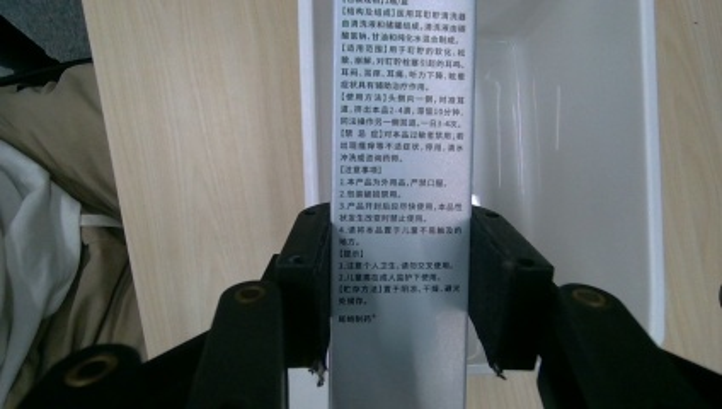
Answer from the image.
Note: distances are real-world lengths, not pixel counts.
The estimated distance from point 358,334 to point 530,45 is 31.6 cm.
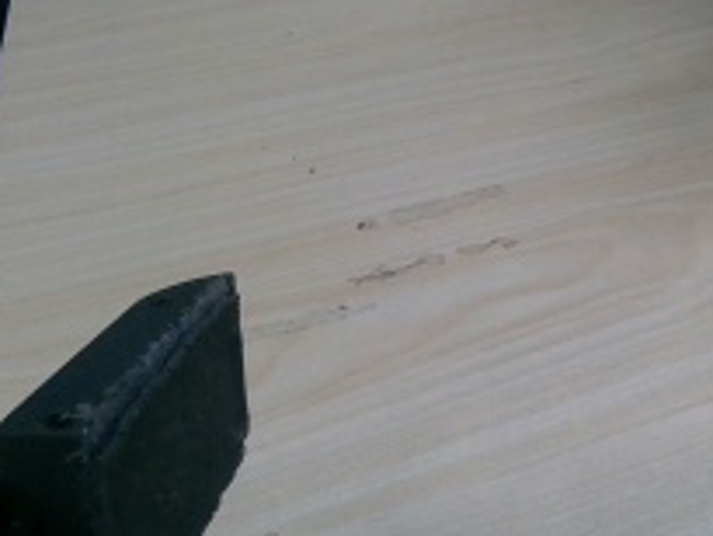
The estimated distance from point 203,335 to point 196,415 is 0.9 cm.
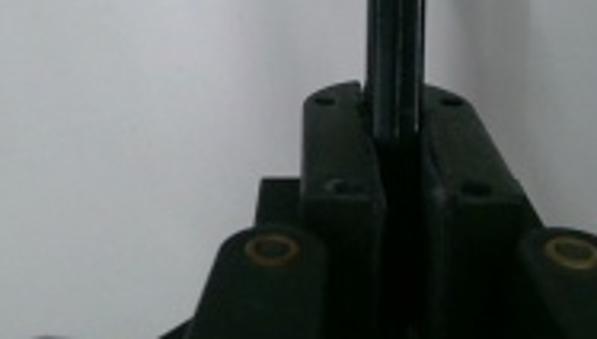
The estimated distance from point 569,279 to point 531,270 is 0.4 cm.
